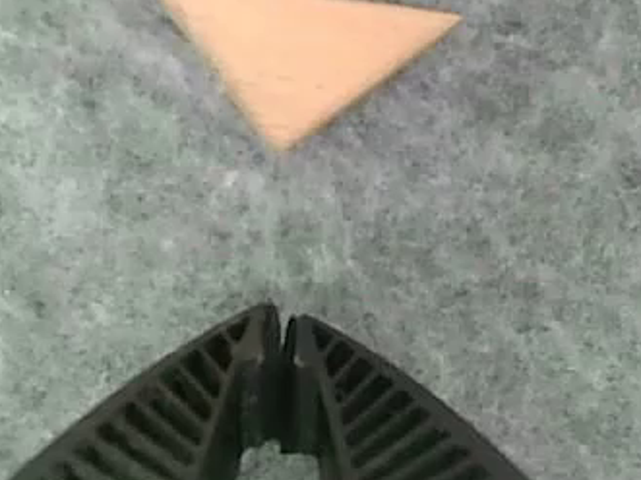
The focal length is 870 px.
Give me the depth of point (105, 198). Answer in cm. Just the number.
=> 13.0
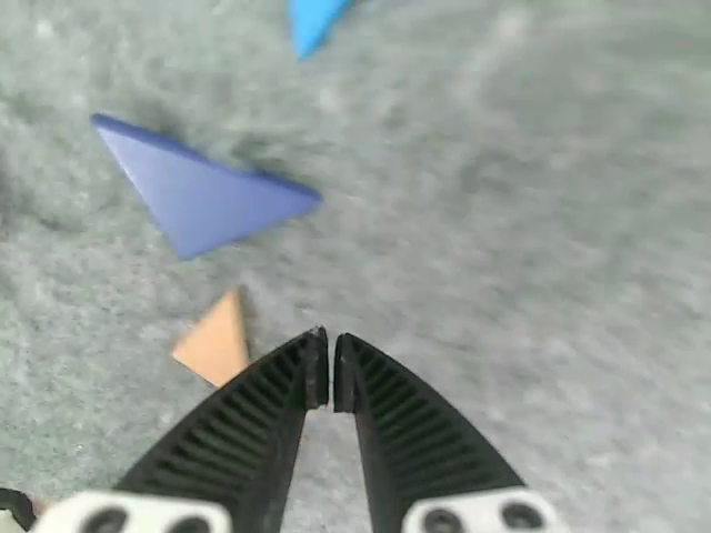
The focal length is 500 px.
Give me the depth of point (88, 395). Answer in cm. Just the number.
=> 18.9
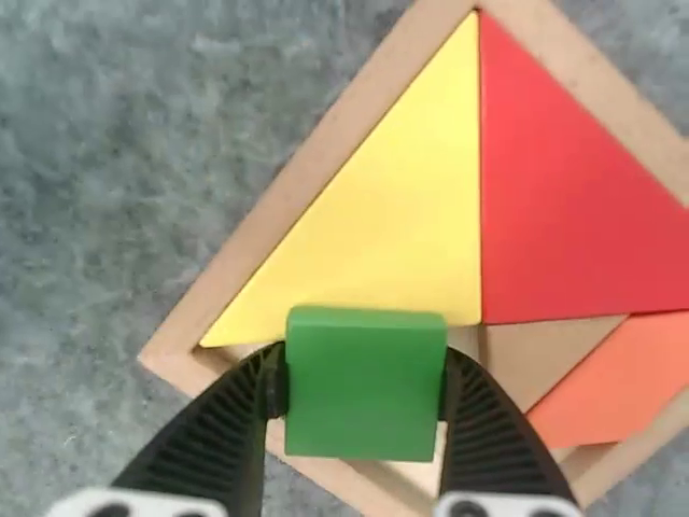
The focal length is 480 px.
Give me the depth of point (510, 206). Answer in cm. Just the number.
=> 12.2
